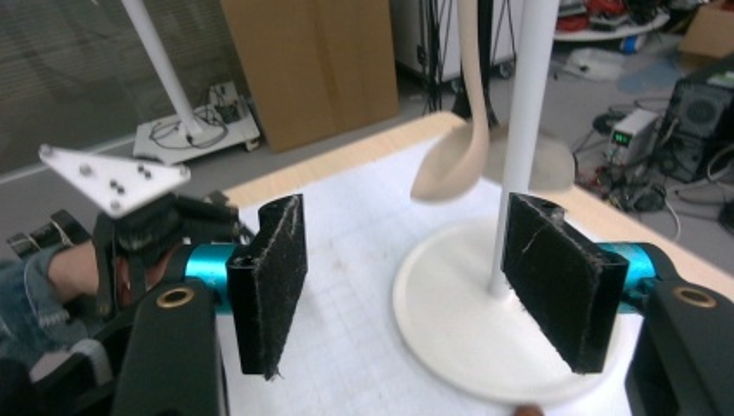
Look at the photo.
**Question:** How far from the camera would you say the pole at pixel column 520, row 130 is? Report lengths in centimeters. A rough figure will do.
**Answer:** 25

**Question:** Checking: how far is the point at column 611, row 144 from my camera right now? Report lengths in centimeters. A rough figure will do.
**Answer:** 147

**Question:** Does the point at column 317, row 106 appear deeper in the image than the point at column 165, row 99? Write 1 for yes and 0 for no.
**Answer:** 0

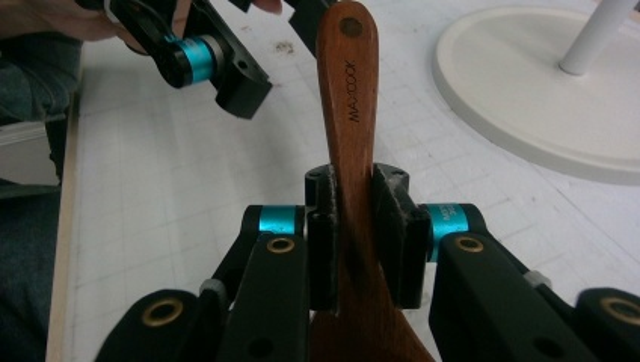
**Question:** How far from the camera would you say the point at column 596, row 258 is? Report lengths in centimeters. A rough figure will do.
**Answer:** 17

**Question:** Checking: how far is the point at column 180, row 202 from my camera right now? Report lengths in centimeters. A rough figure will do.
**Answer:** 19

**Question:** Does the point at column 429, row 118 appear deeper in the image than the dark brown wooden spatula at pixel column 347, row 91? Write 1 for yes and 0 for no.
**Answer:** 1

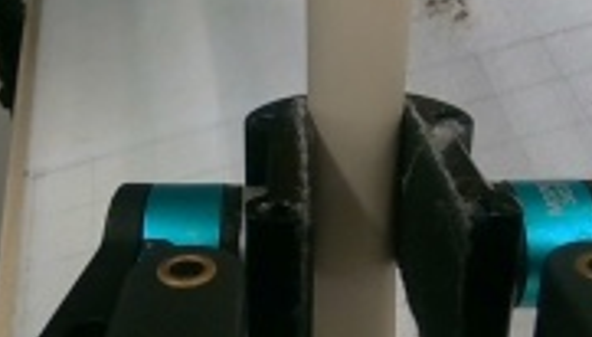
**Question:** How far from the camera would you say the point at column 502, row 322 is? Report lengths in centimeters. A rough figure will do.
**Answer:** 8

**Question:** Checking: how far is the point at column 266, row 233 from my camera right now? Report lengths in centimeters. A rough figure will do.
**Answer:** 8

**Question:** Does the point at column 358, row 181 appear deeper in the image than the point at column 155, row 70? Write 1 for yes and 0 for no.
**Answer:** 0

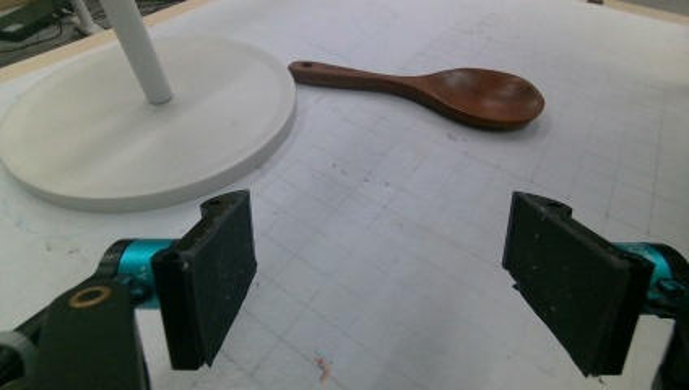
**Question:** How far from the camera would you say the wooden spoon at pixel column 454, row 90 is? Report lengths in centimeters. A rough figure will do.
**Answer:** 28

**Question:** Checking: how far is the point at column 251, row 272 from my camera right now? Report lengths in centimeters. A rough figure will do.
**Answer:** 11

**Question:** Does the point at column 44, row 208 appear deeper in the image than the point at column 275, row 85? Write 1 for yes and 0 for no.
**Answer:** 0

